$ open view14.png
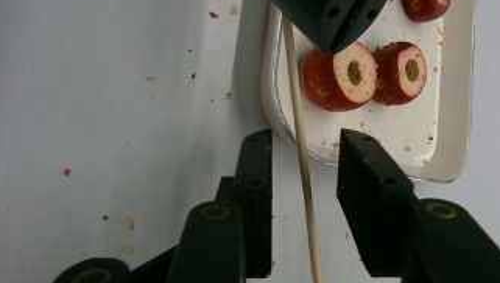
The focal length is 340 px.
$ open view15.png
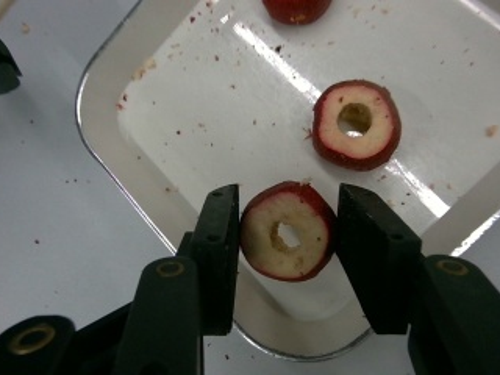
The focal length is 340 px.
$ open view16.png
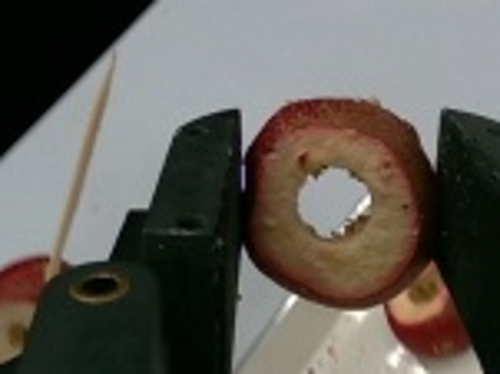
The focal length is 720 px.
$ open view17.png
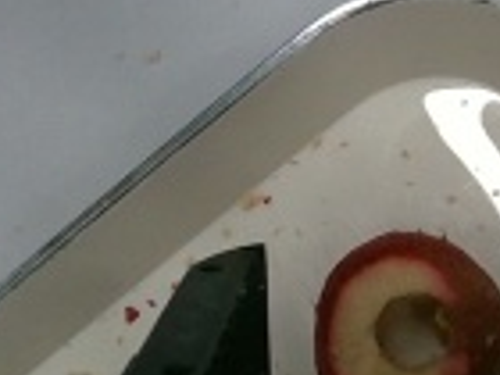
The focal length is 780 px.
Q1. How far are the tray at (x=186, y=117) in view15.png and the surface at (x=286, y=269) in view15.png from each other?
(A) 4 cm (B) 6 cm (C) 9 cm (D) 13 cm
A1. C

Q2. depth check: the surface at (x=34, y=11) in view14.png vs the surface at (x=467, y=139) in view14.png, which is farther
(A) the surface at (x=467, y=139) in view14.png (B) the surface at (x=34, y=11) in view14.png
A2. A

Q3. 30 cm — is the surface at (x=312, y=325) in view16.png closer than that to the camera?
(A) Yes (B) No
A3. A

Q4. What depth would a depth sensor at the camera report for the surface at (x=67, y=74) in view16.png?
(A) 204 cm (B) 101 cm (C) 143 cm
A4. C

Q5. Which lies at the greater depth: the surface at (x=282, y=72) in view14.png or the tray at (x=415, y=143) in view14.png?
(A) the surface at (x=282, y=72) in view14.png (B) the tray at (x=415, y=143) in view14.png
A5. B

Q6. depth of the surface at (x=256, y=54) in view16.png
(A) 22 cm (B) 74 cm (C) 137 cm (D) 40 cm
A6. D

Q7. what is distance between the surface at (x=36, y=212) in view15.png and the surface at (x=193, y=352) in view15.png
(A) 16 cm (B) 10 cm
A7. A

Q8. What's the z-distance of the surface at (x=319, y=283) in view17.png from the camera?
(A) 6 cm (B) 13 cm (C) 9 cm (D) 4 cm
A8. B

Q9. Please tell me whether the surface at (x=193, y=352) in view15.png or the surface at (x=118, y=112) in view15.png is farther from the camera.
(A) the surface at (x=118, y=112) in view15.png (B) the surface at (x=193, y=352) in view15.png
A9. A

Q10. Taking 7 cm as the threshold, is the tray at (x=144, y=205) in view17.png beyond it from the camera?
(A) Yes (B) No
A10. A

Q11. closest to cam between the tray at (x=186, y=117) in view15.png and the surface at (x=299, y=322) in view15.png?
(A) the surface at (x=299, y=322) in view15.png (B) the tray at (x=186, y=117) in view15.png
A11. A

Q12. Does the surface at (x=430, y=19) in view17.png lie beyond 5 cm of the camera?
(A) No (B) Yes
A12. B

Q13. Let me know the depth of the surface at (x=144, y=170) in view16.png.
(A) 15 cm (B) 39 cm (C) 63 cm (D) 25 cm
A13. B

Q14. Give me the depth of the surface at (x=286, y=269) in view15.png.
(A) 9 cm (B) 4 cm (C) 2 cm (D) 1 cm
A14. A

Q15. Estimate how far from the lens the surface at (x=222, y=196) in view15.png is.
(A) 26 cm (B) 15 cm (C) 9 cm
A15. C

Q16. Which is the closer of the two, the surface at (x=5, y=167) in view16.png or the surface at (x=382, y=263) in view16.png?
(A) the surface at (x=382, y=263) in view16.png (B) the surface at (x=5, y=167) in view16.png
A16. A

